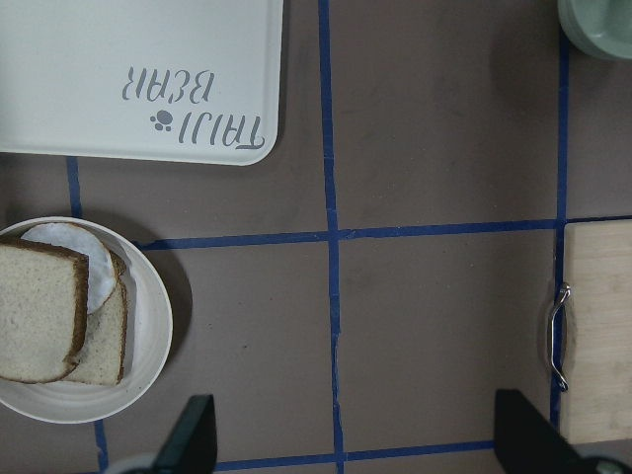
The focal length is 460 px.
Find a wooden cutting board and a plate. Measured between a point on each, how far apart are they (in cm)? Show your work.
Wooden cutting board: at (597, 251), depth ≈ 46.3 cm
Plate: at (57, 402), depth ≈ 44.9 cm
Gap in the image plane ≈ 55.9 cm
Depth gap = 46.3 - 44.9 = 1.4 cm
Straight-line distance = √(gap in the image plane² + depth gap²) = √(55.9² + 1.4²) = 55.9 cm
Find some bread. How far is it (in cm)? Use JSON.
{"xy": [42, 276], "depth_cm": 39.8}
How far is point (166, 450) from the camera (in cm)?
11.3
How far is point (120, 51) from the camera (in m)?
0.42
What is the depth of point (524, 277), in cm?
47.2
